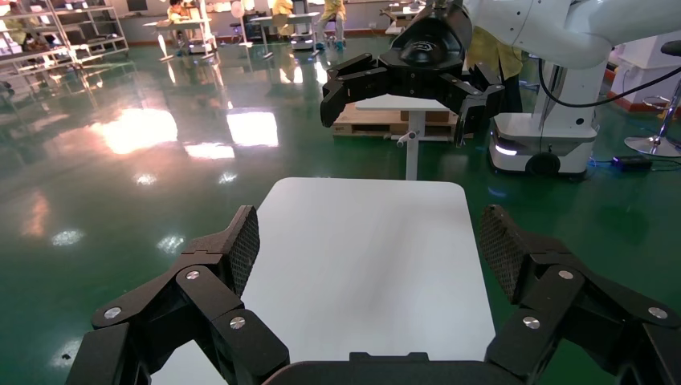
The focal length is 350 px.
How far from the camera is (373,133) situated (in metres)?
3.091

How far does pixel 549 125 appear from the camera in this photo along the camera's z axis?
223.5cm

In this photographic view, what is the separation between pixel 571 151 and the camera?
225.2 centimetres

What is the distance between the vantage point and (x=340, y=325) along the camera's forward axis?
622mm

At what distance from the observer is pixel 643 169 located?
2.377m

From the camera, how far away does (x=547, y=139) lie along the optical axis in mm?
2245
